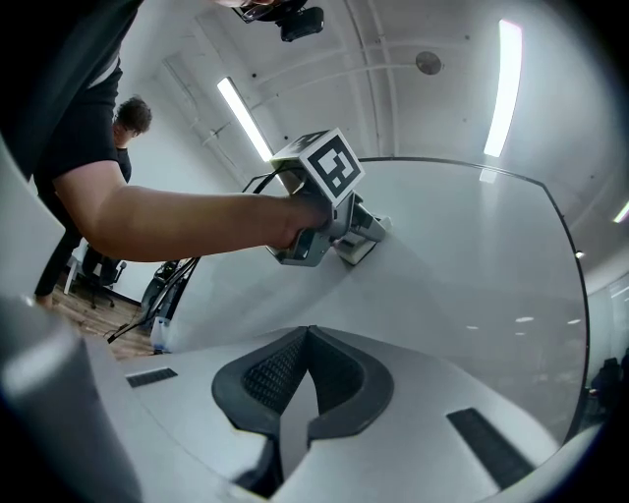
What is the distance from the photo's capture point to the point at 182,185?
1.87m

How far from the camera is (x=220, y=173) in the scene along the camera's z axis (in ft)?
7.93

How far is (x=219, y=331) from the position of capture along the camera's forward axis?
0.31m

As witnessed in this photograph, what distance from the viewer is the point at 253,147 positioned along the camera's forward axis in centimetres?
218.3

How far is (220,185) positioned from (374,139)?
2.81 meters

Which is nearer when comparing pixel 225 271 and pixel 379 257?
pixel 379 257

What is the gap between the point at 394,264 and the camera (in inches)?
9.88

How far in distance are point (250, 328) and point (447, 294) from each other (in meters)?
0.39

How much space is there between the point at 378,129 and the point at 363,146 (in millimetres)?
398

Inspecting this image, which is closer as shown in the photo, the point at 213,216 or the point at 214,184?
the point at 213,216

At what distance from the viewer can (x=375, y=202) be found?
339 millimetres

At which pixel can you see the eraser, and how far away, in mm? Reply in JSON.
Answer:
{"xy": [358, 246], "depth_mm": 259}

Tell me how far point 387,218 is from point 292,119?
2453mm

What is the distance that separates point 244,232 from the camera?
0.16m

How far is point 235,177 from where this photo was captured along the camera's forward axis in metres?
2.65

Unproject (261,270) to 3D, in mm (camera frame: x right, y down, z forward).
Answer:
(-132, 50, 358)

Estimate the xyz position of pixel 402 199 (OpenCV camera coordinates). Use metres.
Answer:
(0.209, -0.122, 0.315)

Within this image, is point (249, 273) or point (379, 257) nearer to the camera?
point (379, 257)
